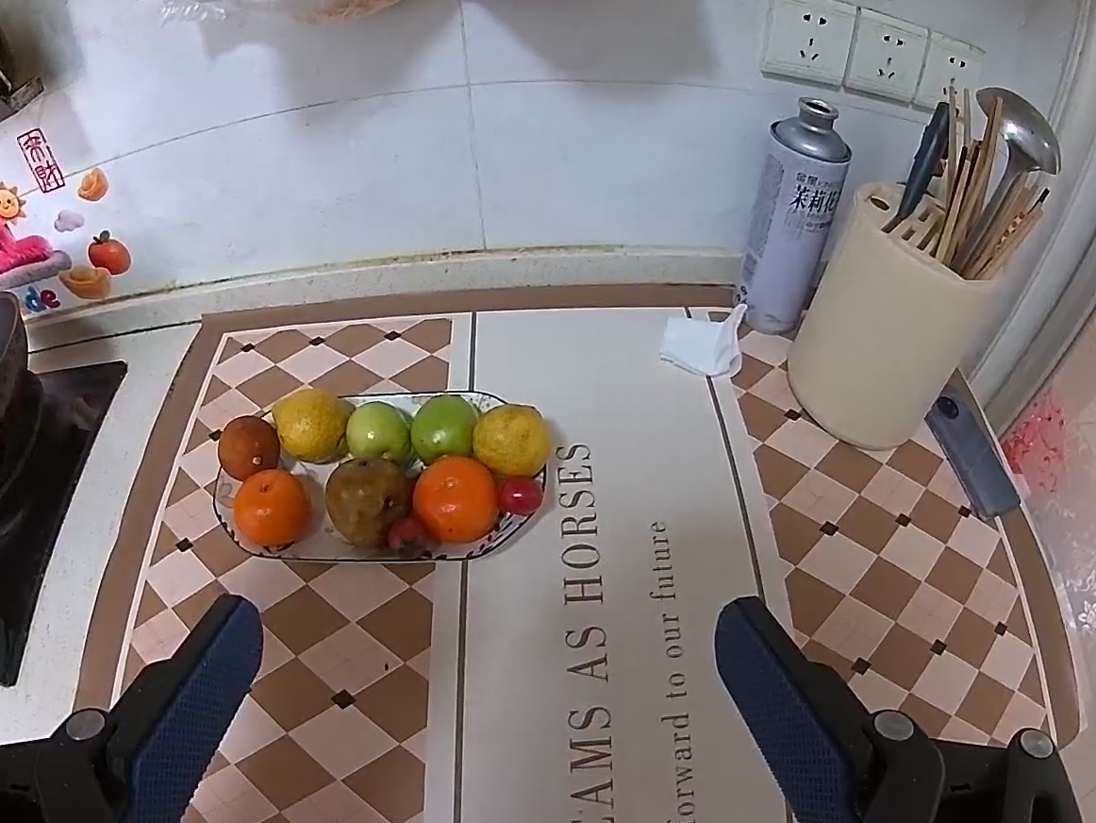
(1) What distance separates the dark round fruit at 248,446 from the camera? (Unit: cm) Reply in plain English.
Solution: The dark round fruit at 248,446 has a depth from the camera of 44.0 cm.
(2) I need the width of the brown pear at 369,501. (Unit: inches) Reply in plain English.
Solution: The true width of the brown pear at 369,501 is 2.4 in.
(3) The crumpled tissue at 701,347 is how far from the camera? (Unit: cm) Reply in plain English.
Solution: The z-distance from the camera to the crumpled tissue at 701,347 is 53.3 cm.
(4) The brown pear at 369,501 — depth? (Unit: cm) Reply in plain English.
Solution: The brown pear at 369,501 has a depth from the camera of 39.9 cm.
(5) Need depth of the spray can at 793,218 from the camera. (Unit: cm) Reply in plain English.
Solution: Looking through the camera, the spray can at 793,218 is about 44.4 cm away.
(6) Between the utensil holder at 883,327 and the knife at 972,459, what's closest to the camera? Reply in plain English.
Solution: Out of the utensil holder at 883,327 and the knife at 972,459, closest to the camera is the utensil holder.
